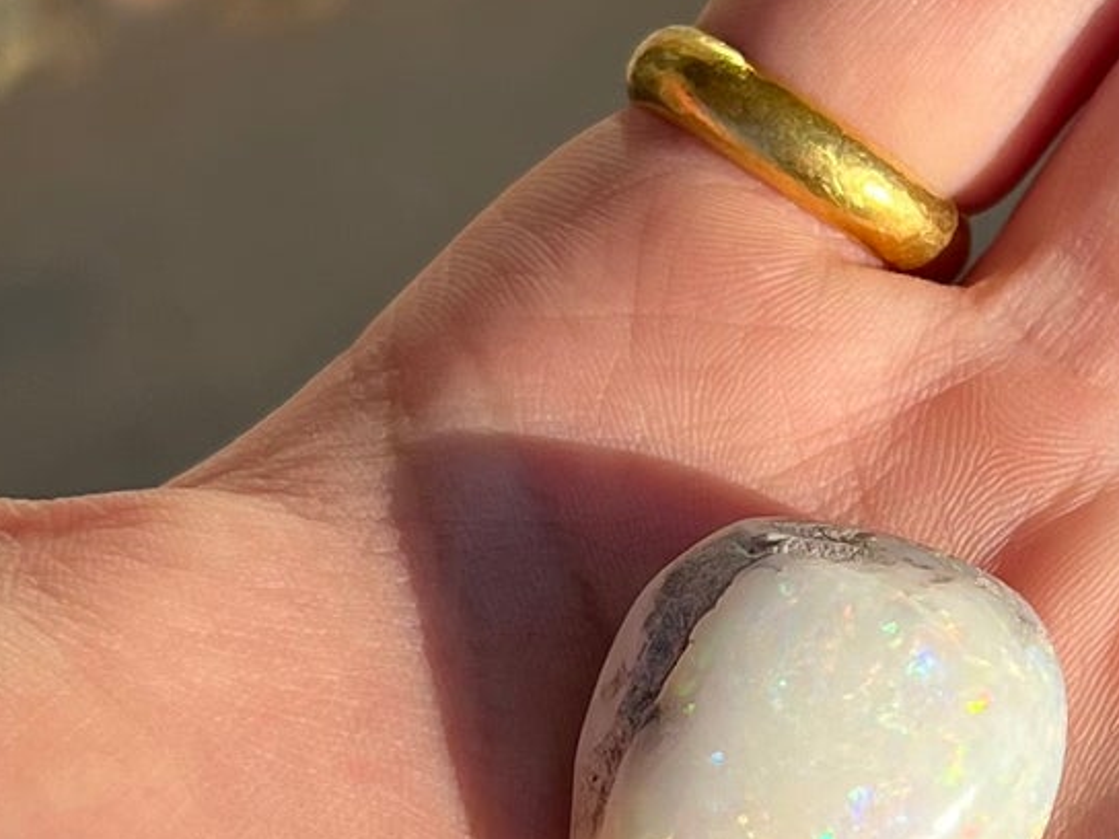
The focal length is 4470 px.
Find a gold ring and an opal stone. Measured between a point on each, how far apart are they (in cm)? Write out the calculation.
Gold ring: at (797, 149), depth ≈ 27.5 cm
Opal stone: at (801, 782), depth ≈ 25.7 cm
Difference across the image ≈ 3.8 cm
Depth difference = 27.5 - 25.7 = 1.8 cm
Straight-line distance = √(difference across the image² + depth difference²) = √(3.8² + 1.8²) = 4.2 cm
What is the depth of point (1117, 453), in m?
0.277
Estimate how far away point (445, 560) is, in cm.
26.2
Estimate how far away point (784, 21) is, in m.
0.280
